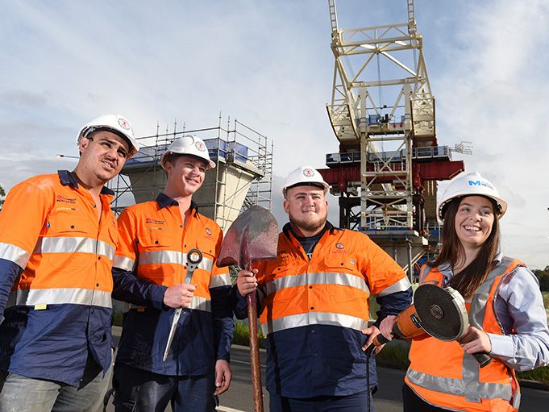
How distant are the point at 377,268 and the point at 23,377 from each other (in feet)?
6.60

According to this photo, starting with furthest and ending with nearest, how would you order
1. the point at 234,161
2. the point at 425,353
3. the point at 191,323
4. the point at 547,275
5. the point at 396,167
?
the point at 547,275 > the point at 396,167 > the point at 234,161 > the point at 191,323 > the point at 425,353

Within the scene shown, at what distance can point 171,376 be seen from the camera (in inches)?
103

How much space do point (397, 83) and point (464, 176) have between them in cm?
3303

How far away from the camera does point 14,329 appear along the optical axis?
2.20m

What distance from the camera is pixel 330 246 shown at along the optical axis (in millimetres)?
2868

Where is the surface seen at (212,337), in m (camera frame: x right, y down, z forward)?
(-0.38, 0.81, 2.82)

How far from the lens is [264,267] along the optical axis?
2941 millimetres

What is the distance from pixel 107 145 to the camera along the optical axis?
2653 mm

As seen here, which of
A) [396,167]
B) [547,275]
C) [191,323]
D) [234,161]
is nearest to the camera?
[191,323]

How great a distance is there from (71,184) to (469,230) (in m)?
2.10

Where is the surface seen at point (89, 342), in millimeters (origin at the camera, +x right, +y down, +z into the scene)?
(-959, 704, 2355)

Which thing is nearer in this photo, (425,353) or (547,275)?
(425,353)

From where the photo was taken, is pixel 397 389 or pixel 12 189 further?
pixel 397 389

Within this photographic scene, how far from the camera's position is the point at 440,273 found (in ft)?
7.93

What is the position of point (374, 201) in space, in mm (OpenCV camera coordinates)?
(7495, -302, 34688)

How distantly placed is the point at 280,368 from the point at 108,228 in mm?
1278

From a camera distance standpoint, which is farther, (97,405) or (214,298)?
(214,298)

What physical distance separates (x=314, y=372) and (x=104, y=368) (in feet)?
3.74

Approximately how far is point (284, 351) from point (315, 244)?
677mm

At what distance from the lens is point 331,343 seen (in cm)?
263

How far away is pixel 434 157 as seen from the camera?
113ft

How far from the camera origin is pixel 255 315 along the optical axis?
267 cm
